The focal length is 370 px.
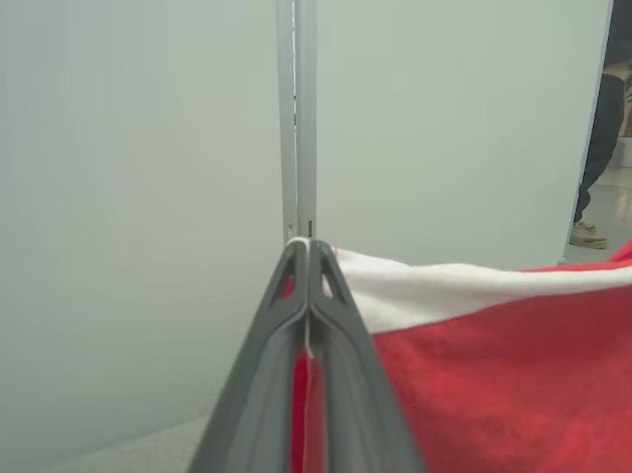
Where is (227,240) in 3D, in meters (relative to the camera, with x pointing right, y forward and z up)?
(-0.161, 0.656, -0.007)

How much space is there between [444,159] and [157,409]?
2.665 ft

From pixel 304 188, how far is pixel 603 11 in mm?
947

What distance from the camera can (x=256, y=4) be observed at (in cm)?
56.5

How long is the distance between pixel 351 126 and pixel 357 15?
19.7 cm

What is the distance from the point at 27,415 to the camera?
0.562 metres

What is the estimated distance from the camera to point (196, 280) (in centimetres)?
64.8

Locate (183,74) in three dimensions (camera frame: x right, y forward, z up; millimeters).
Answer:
(-203, 541, 250)

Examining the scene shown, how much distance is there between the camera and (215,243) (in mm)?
646

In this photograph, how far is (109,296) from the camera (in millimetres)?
581

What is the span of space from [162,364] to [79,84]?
19.15 inches

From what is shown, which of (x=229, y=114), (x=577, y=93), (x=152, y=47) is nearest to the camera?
(x=152, y=47)

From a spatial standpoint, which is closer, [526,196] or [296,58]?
[296,58]

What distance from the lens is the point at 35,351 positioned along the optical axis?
546mm

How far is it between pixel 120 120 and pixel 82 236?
0.186 meters

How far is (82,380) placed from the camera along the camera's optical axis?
23.36 inches

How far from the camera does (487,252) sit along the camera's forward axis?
1053mm

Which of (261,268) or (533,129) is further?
(533,129)

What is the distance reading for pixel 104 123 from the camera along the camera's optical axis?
1.667 ft

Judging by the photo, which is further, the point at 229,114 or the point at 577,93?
the point at 577,93

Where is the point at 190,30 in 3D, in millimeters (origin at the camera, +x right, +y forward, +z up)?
(-188, 529, 312)

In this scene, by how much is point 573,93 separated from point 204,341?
1.089 m

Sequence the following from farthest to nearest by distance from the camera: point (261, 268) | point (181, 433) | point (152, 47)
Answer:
point (261, 268) > point (152, 47) > point (181, 433)
